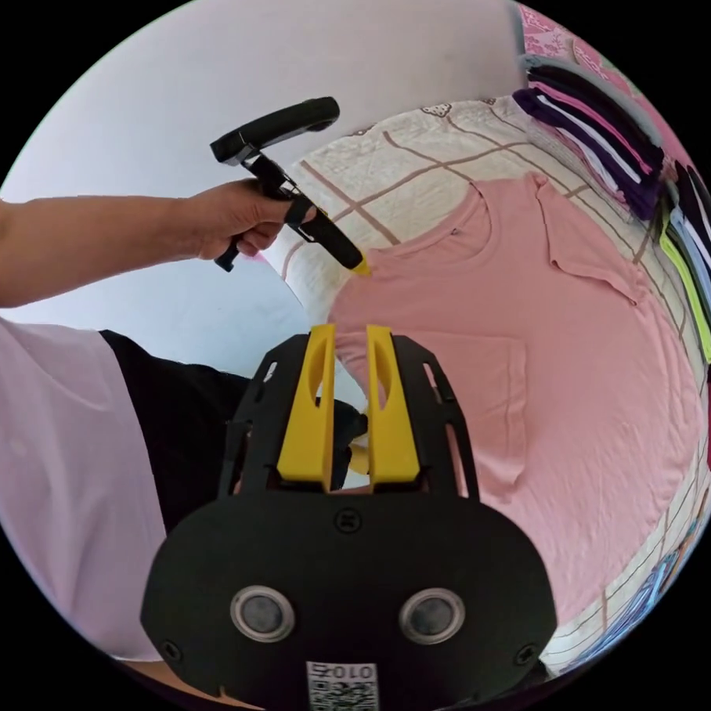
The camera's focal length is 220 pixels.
What is the distance between the camera and the point at <469, 399> in cm?
Answer: 20 cm
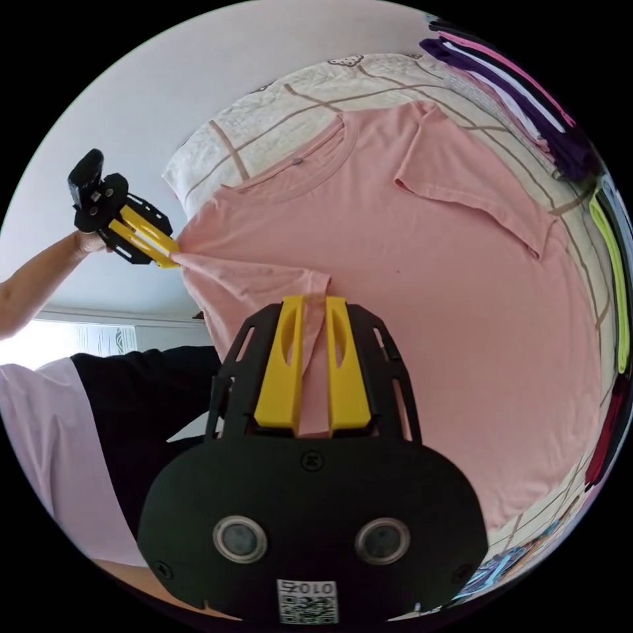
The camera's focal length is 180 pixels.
What is the distance between the camera and the point at <459, 374> in cm?
Answer: 12 cm
